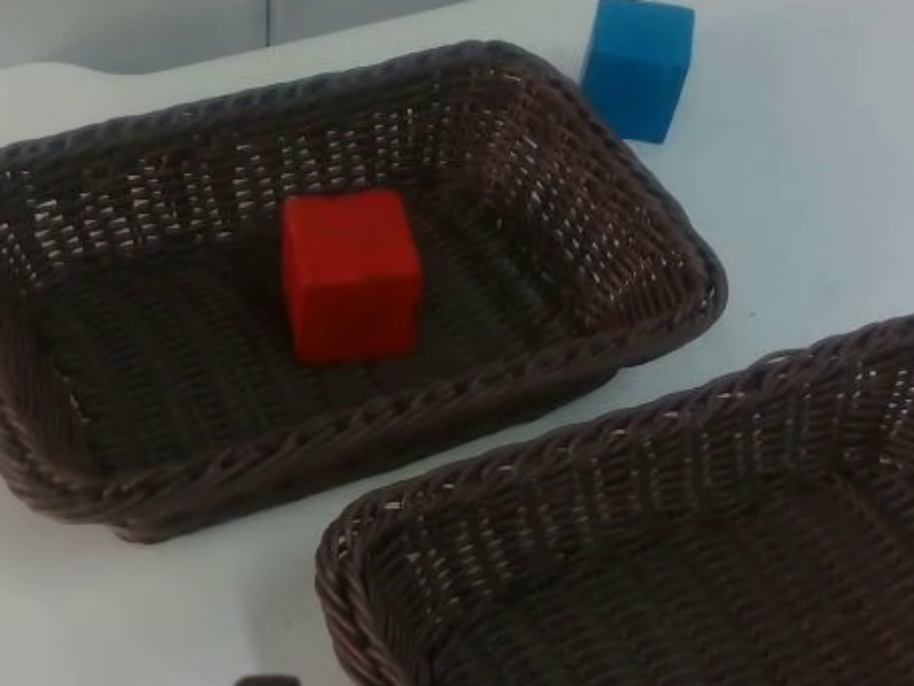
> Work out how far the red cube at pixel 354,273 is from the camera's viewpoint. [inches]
Roughly 19.1 in
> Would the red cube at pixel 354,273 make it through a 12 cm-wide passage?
Yes
